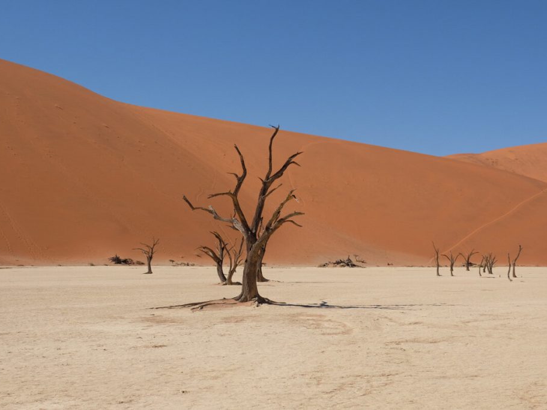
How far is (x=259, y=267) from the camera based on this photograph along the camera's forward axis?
62.6ft

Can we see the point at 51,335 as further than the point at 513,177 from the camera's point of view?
No

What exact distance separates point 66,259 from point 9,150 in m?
11.1

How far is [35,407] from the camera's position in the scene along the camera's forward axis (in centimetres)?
506

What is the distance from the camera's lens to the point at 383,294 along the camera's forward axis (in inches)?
684

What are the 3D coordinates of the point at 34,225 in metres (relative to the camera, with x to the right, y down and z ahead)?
(-14.75, 1.26, 39.51)

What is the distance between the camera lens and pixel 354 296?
1650cm

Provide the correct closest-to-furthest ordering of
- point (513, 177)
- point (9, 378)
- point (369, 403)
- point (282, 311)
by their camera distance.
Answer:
1. point (369, 403)
2. point (9, 378)
3. point (282, 311)
4. point (513, 177)

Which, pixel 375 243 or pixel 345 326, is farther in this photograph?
pixel 375 243

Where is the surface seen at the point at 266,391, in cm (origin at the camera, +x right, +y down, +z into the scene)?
(-6, 166, 568)

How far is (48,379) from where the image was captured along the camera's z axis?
241 inches

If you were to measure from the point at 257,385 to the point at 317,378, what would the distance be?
63 cm

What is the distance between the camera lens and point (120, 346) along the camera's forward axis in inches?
319

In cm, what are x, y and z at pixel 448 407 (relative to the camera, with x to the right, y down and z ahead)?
(139, 161, 505)

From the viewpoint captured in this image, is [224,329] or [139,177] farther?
[139,177]

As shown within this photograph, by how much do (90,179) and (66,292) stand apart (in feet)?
99.6

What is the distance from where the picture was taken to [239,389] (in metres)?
5.76

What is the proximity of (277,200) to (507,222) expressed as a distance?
21205 millimetres

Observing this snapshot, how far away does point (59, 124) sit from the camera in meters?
50.7

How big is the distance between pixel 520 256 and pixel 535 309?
43.2 meters

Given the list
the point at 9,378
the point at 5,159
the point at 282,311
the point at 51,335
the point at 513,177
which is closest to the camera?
the point at 9,378

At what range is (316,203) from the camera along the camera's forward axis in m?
58.5

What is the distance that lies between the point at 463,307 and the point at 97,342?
7.91m
